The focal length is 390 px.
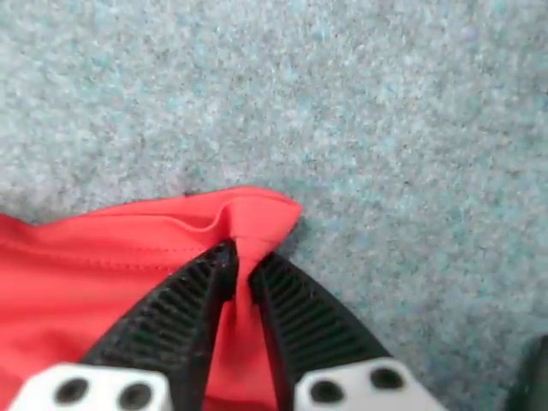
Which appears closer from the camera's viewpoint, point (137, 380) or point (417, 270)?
point (137, 380)

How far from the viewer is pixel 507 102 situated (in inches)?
4.78

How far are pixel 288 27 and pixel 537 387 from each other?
0.136 metres

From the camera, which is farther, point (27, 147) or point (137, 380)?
point (27, 147)

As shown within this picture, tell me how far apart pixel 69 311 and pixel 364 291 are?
91 millimetres

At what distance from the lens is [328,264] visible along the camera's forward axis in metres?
0.124

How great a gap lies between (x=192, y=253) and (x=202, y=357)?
1.40 inches

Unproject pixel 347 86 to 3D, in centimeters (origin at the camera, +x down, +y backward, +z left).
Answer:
(-3.5, -11.9, -2.4)

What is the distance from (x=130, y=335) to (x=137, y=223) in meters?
0.038

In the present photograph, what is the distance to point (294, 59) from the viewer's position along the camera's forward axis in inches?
4.62

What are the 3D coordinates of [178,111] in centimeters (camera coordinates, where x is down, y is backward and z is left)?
(-2.7, -11.8, 2.7)

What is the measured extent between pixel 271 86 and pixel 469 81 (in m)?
0.061

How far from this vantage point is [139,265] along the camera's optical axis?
0.119 m

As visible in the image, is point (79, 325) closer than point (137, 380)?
No

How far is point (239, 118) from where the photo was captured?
0.118 m

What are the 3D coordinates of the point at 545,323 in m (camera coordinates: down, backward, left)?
(0.041, -0.129, -0.092)

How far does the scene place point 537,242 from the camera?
12.6cm

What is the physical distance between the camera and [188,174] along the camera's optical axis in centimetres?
11.9

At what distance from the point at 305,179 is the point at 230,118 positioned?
30mm

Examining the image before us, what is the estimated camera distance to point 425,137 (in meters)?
0.122

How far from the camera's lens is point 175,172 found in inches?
4.70
